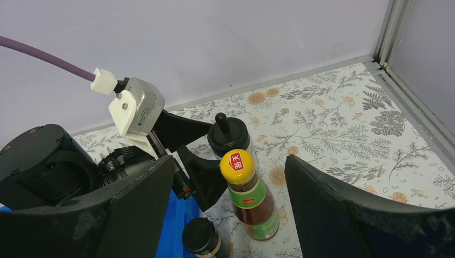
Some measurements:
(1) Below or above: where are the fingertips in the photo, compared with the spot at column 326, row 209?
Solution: above
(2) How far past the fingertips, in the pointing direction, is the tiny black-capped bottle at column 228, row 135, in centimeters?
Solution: about 13.4cm
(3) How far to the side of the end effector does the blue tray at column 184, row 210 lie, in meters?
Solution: 0.061m left
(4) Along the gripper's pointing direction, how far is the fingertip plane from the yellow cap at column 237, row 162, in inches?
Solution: about 1.4in
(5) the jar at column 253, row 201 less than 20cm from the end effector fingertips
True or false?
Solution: true
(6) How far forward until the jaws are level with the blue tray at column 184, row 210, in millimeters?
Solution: about 38mm
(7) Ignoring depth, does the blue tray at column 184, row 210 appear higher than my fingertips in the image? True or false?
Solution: false
